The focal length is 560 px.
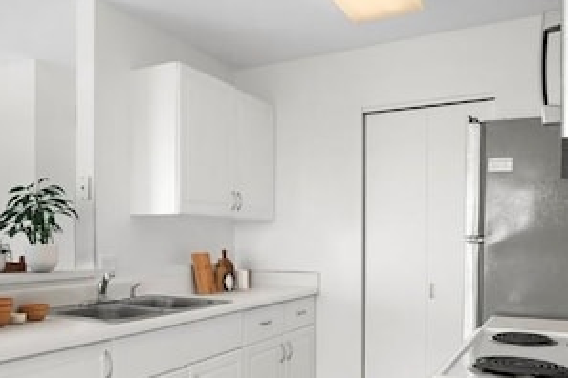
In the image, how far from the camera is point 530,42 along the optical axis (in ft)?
10.4

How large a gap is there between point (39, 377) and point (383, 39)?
271cm

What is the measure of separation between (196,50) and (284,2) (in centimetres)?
84

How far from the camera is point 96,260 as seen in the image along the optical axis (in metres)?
2.71

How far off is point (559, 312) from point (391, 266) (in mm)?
1238

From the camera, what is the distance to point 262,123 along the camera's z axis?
3.66m

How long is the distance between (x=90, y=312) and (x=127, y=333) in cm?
60

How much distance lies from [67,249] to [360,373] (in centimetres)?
216

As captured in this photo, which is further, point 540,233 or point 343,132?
point 343,132

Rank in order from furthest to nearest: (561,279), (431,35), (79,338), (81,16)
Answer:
1. (431,35)
2. (81,16)
3. (561,279)
4. (79,338)

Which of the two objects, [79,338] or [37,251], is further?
[37,251]

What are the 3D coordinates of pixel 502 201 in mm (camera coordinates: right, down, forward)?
(904, 64, 2414)

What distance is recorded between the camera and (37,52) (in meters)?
3.70

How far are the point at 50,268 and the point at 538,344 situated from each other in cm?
194

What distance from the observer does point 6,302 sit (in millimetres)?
1915

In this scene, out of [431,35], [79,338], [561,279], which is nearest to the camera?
[79,338]

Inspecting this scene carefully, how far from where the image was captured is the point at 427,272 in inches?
131

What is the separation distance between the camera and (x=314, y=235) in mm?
3638

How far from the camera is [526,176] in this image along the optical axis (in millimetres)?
2398

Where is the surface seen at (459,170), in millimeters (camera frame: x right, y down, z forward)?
(1002, -87, 3328)

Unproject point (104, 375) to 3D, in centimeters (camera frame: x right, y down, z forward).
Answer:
(-61, 64, 182)

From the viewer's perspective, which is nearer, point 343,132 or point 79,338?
point 79,338

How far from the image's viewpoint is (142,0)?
287 centimetres
